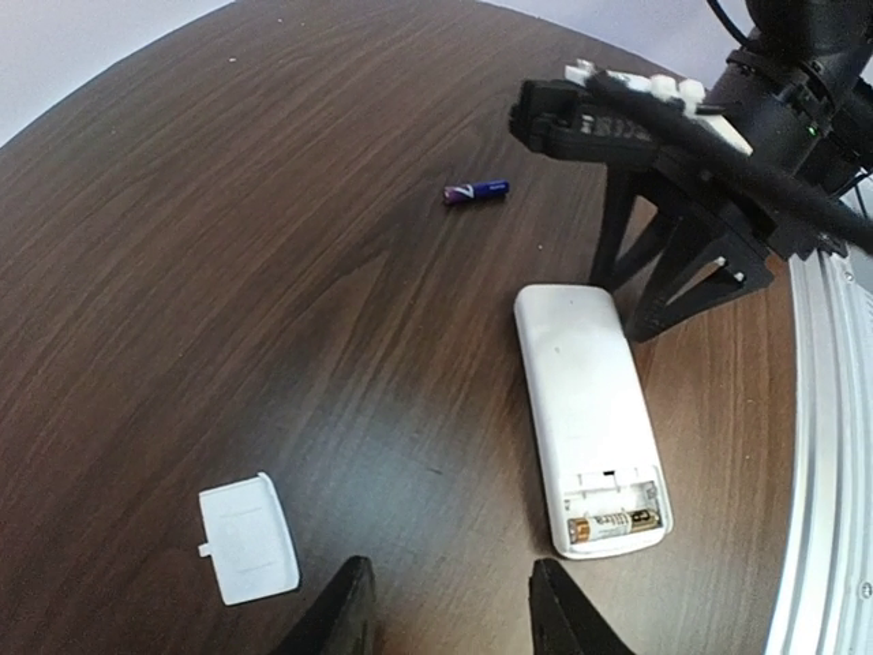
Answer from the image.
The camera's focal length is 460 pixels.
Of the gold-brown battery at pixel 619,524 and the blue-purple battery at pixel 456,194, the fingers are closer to the gold-brown battery.
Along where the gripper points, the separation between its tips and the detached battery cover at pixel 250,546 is 4.8 centimeters.
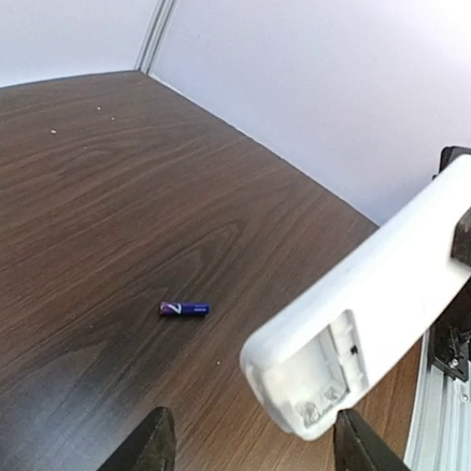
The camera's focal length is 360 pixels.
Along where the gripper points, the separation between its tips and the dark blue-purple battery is 17.6 centimeters.
